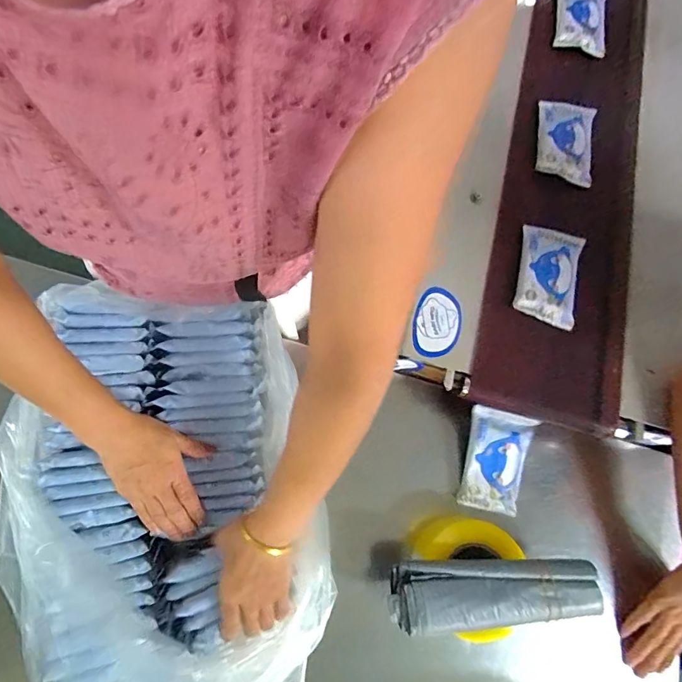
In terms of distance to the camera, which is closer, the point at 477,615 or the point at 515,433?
the point at 477,615

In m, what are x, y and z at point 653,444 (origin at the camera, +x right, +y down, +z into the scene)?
(0.466, 0.159, 0.685)

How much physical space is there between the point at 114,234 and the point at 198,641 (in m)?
0.43

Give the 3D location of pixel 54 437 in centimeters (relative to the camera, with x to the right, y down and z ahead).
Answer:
(-35.7, 12.1, 48.3)

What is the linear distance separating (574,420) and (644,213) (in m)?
0.51

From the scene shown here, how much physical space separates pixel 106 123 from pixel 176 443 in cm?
36.6

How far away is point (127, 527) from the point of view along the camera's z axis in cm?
46.6

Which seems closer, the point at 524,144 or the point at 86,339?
the point at 86,339

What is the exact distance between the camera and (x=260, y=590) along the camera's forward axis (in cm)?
42.0

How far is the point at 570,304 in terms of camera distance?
62.3 cm

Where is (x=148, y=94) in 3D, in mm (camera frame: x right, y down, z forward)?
(-86, -108, 181)

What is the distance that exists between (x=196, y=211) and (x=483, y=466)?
0.53 m

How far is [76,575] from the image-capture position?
1.432 ft

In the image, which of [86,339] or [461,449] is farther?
[461,449]

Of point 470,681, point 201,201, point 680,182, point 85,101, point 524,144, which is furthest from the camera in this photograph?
point 680,182

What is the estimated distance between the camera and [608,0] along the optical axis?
80.3cm

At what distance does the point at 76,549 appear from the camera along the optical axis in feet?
1.45

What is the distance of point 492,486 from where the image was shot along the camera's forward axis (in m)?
0.61

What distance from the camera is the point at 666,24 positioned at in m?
0.94

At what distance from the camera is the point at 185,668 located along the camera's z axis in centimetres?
42.0

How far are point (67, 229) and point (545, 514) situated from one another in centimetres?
70.0

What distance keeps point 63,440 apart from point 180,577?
0.22 m

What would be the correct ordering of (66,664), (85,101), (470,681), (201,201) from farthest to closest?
(470,681) > (66,664) > (201,201) > (85,101)
